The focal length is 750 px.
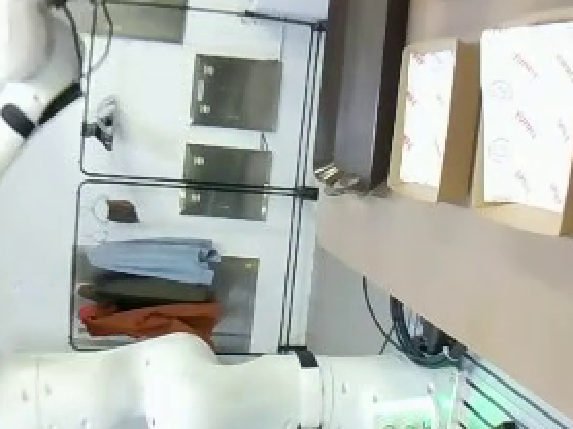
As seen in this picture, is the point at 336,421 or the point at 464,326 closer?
the point at 464,326

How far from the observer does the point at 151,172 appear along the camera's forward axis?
4.236 metres

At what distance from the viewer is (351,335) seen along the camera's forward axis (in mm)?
3678

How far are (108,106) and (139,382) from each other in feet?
11.385

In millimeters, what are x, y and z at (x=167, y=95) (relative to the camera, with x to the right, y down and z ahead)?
(-680, -682, 4227)

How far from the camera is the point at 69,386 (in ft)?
2.849

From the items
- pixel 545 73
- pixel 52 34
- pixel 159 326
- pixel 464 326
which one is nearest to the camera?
pixel 545 73

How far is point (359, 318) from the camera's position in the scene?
360.7 centimetres

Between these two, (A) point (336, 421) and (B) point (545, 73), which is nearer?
(B) point (545, 73)

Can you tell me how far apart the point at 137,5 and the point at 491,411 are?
3.782 metres

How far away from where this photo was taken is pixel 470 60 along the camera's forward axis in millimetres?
615

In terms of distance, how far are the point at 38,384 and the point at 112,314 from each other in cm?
326.9

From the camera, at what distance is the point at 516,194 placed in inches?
20.93

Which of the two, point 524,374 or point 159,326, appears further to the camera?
point 159,326

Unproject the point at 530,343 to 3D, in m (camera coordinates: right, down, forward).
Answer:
(0.173, 0.090, 0.504)

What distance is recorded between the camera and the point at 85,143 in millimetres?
4163

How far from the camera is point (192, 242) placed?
4287mm

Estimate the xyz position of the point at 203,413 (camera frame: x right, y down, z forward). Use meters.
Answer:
(-0.103, 0.241, 0.885)

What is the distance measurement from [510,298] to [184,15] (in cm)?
393.3

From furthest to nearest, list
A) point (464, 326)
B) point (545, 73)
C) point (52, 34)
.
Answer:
point (52, 34) → point (464, 326) → point (545, 73)

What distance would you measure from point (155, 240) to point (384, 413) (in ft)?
11.225

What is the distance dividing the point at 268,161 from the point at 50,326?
159.5cm

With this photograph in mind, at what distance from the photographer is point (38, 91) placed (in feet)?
2.703
